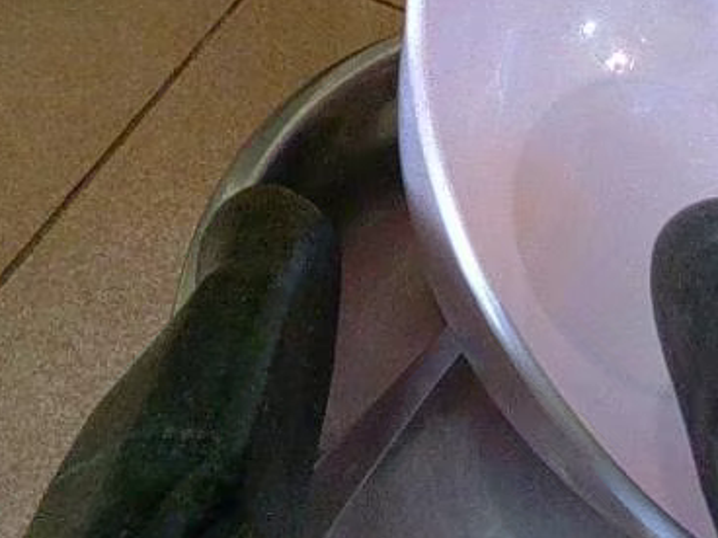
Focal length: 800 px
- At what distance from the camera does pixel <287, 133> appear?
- Depth: 14.6 cm.
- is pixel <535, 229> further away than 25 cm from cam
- No
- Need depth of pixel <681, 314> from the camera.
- 9.0 cm or so.
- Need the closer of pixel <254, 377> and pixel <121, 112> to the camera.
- Pixel <254, 377> is nearer.
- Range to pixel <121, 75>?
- Close to 18.6 cm.
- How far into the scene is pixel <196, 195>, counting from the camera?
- That's 17.0 cm.
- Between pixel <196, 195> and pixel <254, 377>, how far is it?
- 10.9 cm or so.
